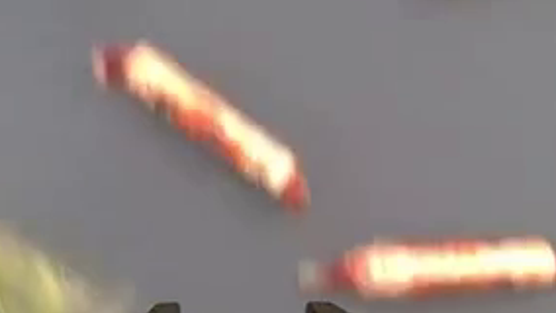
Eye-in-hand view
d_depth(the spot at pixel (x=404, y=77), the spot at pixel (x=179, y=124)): 3.3 centimetres
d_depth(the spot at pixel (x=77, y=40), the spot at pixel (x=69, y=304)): 4.7 centimetres
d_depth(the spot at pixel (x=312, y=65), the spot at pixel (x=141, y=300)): 5.6 centimetres
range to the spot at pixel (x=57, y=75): 20.5 centimetres
